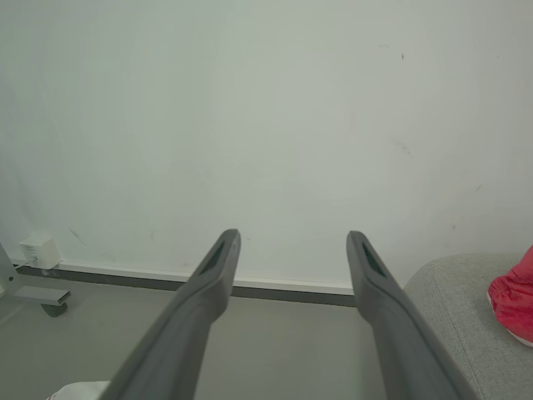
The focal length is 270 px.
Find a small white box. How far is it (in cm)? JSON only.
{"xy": [39, 250], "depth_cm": 79.1}
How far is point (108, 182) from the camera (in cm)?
69.2
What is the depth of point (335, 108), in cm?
52.6
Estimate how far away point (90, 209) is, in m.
0.742
